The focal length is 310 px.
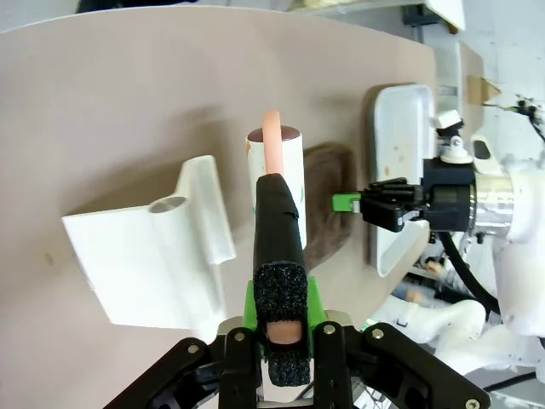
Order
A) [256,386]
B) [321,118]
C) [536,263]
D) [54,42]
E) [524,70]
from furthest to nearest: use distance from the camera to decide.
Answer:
[524,70]
[321,118]
[536,263]
[54,42]
[256,386]

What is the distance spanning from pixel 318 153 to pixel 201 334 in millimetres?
259

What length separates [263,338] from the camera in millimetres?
113

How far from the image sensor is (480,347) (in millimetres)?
687

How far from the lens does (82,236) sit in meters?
0.192

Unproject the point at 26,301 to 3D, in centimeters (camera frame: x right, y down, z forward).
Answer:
(-19.2, 6.1, 17.3)

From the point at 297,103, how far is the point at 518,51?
148.39 inches

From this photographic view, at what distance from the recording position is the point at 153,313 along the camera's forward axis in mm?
215

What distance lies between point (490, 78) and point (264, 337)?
3.912 metres

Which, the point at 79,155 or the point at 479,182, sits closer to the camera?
the point at 79,155

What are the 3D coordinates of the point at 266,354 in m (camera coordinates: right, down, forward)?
(-0.005, 0.054, 0.117)

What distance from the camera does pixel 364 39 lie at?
42.3cm

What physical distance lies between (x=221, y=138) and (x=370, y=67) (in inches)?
12.41

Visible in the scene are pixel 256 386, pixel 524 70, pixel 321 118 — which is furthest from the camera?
pixel 524 70

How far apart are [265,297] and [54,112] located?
19.2 cm

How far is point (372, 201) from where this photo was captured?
33.7cm

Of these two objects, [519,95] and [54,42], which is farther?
[519,95]

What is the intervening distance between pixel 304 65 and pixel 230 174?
0.166 meters

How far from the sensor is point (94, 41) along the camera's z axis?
171mm

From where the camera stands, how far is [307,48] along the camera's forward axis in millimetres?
335

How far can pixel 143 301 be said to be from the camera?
21.0 cm

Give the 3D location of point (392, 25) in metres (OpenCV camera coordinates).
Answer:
(1.128, -1.930, 2.489)
